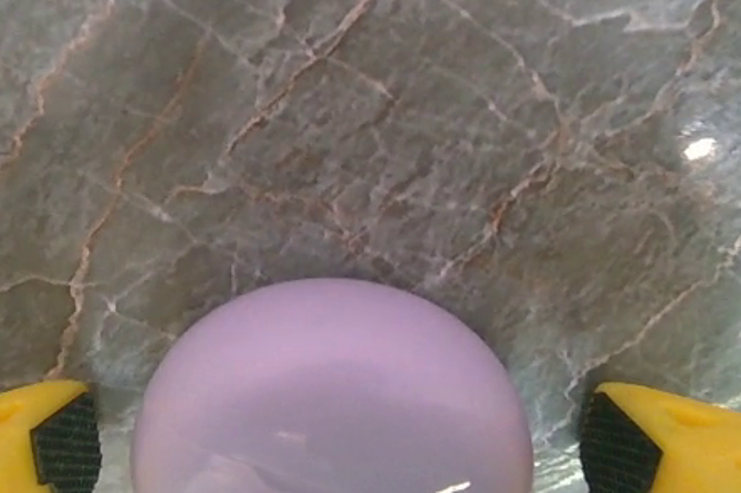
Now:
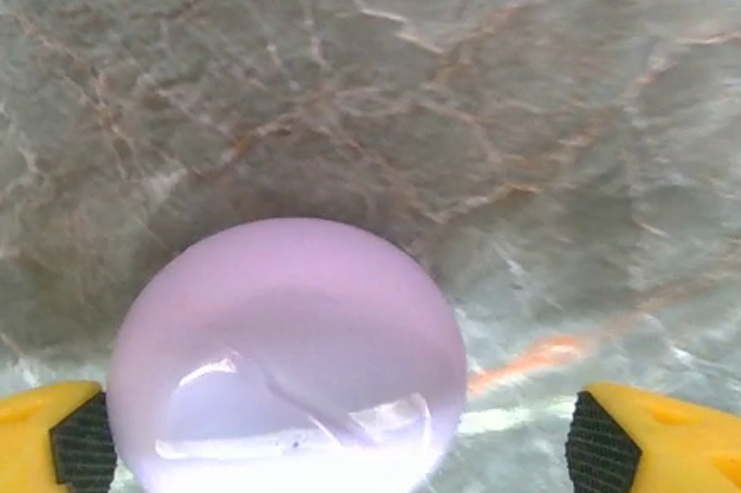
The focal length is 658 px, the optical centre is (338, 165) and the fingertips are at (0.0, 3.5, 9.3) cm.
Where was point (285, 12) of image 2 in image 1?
[491, 65]
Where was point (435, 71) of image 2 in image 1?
[686, 49]
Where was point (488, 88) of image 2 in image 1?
out of view
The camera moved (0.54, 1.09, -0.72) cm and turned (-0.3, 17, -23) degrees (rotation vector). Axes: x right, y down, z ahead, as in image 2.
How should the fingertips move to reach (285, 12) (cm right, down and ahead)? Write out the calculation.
In image 1: (491, 65)
Lens distortion: small
Corrected for the turn = (491, 65) rotated by (0.3, -17, 23) degrees = (325, 92)
Shift in y = 92 - 12 = 80 px
Pixels from centre = 92 - 165 = -73 px
Depth = (focal length * move down - pixels from centre * move ahead) / shift = (658 * 1.09 - (-73) * (-0.72)) / 80 = (717.22 - 52.56) / 80 = 664.66 / 80 = 8.3 cm
Right of the camera = (x - centre x) * depth / focal length = (285 - 338) * 8.3 / 658 = -0.7 cm
Down from the camera = (y - centre y) * depth / focal length = (12 - 165) * 8.3 / 658 = -1.9 cm
Offset = (right, down, depth) - fingertips = (-0.7, -1.9, 8.3) - (0.0, 3.5, 9.3) = (-0.7, -5.4, -1.0) cm
Between the fingers? no
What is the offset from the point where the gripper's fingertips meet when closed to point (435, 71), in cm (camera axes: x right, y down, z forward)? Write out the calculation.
In image 1: (686, 49)
Lens distortion: small
Corrected for the turn = (686, 49) rotated by (0.3, -17, 23) degrees = (485, 152)
Shift in y = 152 - 71 = 81 px
Pixels from centre = 152 - 165 = -13 px
Depth = (focal length * move down - pixels from centre * move ahead) / shift = (658 * 1.09 - (-13) * (-0.72)) / 81 = (717.22 - 9.36) / 81 = 707.86 / 81 = 8.7 cm
Right of the camera = (x - centre x) * depth / focal length = (435 - 338) * 8.7 / 658 = 1.3 cm
Down from the camera = (y - centre y) * depth / focal length = (71 - 165) * 8.7 / 658 = -1.2 cm
Offset = (right, down, depth) - fingertips = (1.3, -1.2, 8.7) - (0.0, 3.5, 9.3) = (1.3, -4.7, -0.6) cm
Between the fingers? no
